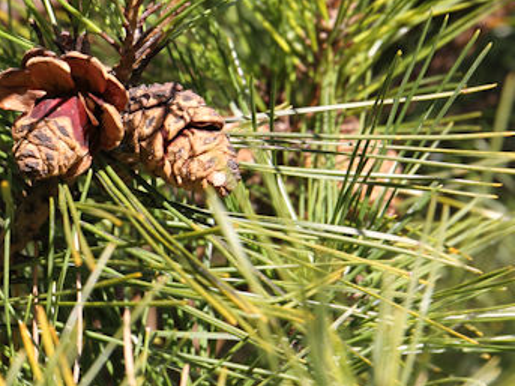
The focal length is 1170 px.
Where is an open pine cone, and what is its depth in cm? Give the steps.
Position in the image: (60, 111)
Opposite edges: (53, 53), (69, 177)
Span in the image = sqrt((69 - 53)**2 + (177 - 53)**2) = 125 px
Real span ~ 4.5 cm
Depth = focal length * real span / span in the image = 1170 * 4.5 / 125 = 42.1 cm
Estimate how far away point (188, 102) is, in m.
0.43
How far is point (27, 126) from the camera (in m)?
0.41
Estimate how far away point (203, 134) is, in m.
0.42
